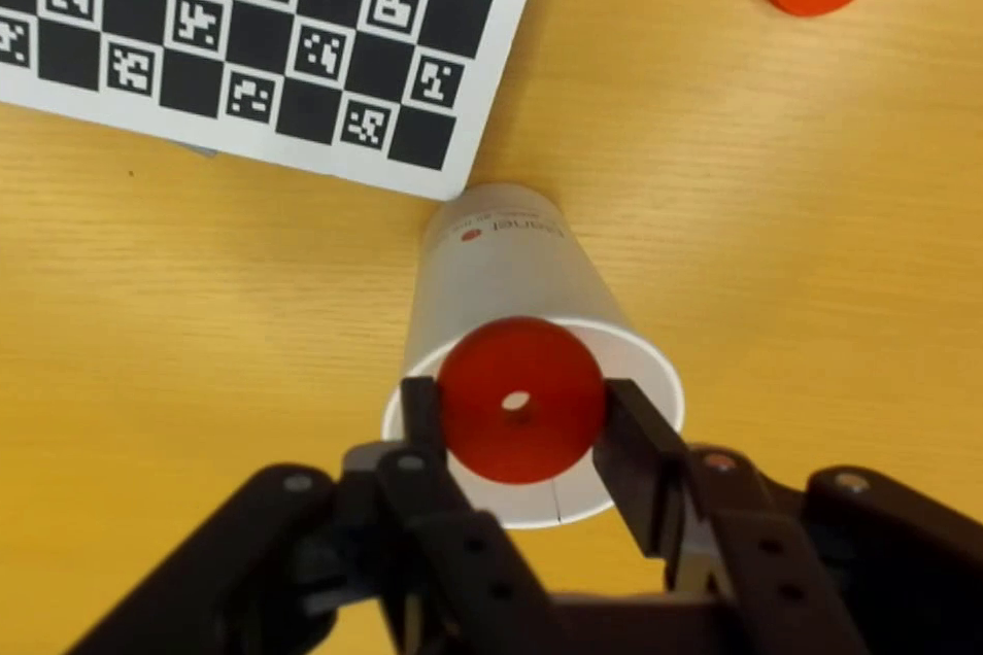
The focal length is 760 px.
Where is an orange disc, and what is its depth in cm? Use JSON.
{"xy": [519, 372], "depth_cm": 15.9}
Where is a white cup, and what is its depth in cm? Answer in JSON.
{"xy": [506, 264], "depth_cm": 22.0}
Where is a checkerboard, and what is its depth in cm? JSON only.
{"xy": [300, 58], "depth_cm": 25.0}
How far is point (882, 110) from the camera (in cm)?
27.8
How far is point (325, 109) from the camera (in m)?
0.259
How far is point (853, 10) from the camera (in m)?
0.258
